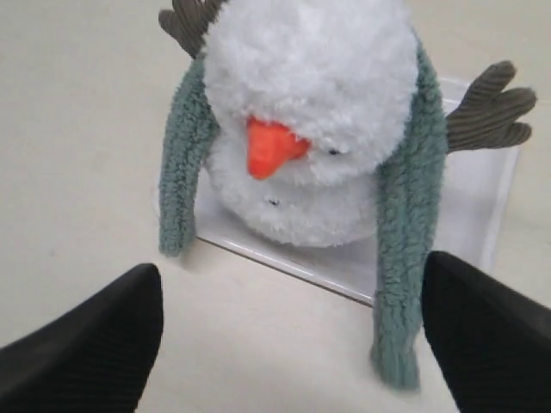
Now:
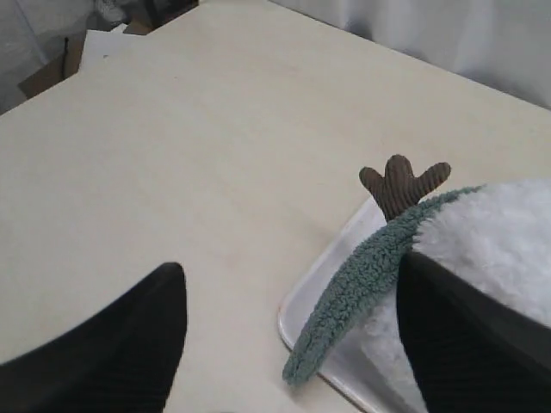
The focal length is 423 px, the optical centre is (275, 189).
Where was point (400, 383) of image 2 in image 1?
[253, 218]
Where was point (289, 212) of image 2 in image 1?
[148, 94]
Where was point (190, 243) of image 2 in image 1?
[54, 159]
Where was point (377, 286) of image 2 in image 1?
[197, 135]
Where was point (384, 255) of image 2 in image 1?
[194, 102]
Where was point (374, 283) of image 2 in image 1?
[193, 134]
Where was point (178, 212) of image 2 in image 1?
[33, 131]
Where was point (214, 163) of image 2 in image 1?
[58, 66]
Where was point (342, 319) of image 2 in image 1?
[180, 180]
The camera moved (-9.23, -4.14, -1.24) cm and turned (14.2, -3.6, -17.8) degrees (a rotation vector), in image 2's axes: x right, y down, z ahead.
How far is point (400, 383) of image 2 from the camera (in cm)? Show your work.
Same point in image 1: (253, 218)
Lens distortion: small
Without the rotation = (253, 218) rotated by (-14.2, 3.6, 17.8) degrees = (254, 321)
Disparity in x = 254 - 400 = -146 px
Pixels from centre = 254 - 275 = -21 px
Depth = (focal length * move right - pixels from centre * move ahead) / disparity = (423 * (-9.23) - (-21) * (-1.24)) / (-146) = (-3904.29 - 26.04) / (-146) = -3930.33 / (-146) = 26.9 cm
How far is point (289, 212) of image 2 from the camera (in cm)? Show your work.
Same point in image 1: (148, 94)
Lens distortion: small
Without the rotation = (148, 94) rotated by (-14.2, 3.6, 17.8) degrees = (197, 171)
Disparity in x = 197 - 289 = -92 px
Pixels from centre = 197 - 275 = -78 px
Depth = (focal length * move right - pixels from centre * move ahead) / disparity = (423 * (-9.23) - (-78) * (-1.24)) / (-92) = (-3904.29 - 96.72) / (-92) = -4001.01 / (-92) = 43.5 cm
